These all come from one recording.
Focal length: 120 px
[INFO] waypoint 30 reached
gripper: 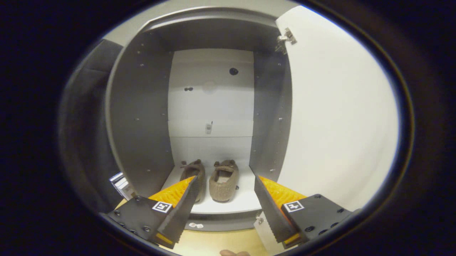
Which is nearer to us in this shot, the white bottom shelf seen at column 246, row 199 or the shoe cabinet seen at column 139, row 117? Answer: shoe cabinet
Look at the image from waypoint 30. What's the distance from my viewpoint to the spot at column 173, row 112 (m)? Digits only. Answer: 0.407
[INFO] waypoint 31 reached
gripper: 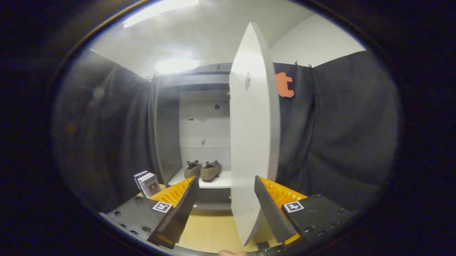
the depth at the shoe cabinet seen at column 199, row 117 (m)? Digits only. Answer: 0.739
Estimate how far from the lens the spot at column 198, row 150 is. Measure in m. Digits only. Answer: 0.750
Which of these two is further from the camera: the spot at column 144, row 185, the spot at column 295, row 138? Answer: spot at column 295, row 138
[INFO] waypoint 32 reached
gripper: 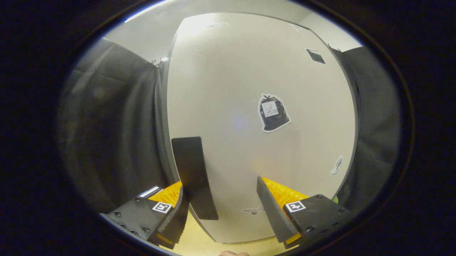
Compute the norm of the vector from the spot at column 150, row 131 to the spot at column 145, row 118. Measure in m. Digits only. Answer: 0.109
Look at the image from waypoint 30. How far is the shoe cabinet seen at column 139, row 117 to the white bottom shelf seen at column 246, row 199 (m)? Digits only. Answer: 0.398
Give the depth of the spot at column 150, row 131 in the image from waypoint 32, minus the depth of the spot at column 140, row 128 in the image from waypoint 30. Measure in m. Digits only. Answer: 0.448
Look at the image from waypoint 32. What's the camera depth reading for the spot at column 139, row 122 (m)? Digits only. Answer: 0.608
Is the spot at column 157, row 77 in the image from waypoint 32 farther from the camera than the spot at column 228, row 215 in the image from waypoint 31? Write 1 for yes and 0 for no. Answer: 1
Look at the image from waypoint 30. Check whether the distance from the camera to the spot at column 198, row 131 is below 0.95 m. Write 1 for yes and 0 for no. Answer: 1
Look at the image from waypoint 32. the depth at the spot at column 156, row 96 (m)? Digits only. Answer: 0.709
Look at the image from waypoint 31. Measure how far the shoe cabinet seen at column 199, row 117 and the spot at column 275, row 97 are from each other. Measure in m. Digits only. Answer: 0.655
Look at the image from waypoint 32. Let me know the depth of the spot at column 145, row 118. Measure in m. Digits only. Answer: 0.643
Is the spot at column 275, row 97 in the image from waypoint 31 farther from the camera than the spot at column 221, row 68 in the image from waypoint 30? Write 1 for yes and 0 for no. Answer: 0
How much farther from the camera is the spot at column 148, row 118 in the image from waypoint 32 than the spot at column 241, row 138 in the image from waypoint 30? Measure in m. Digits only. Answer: 0.194
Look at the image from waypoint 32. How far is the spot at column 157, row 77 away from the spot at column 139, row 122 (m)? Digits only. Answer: 0.442
